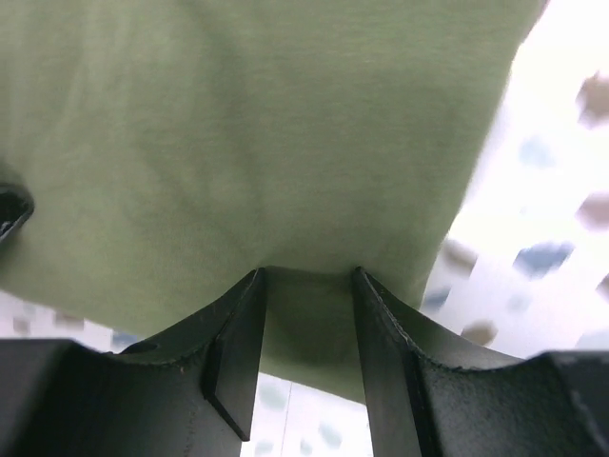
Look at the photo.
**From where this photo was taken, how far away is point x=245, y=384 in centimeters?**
Looks like 10.7 cm.

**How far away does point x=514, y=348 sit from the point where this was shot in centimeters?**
15.2 cm or so.

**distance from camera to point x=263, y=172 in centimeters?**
Somewhere near 13.7 cm.

